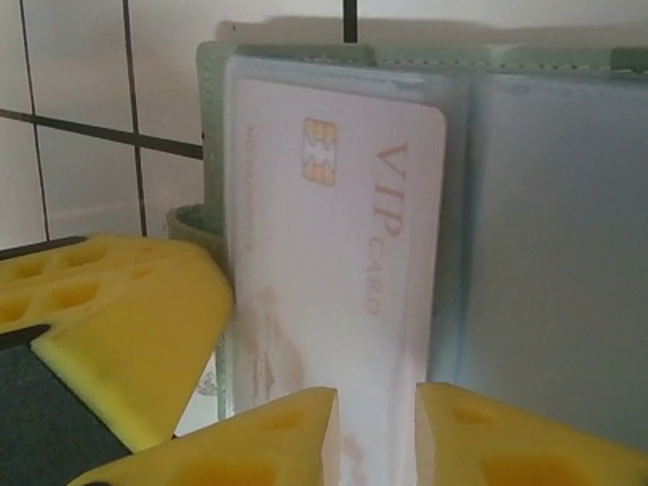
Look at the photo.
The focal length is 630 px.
The card at (349,226) is the target. How far do I shift sideways and vertically to align in cm?
Left by 0.5 centimeters, then up by 1.7 centimeters
camera to the card at (349,226) distance pls
Measure in cm.
~11.0 centimeters
